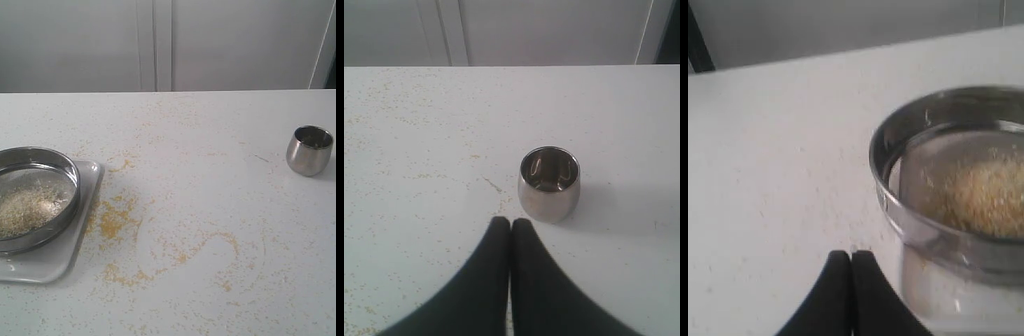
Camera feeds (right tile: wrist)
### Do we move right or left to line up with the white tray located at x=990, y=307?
Right

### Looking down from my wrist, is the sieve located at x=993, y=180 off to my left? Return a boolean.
False

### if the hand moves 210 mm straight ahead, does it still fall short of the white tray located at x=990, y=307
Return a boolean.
False

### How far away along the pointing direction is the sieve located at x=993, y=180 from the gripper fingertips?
209 mm

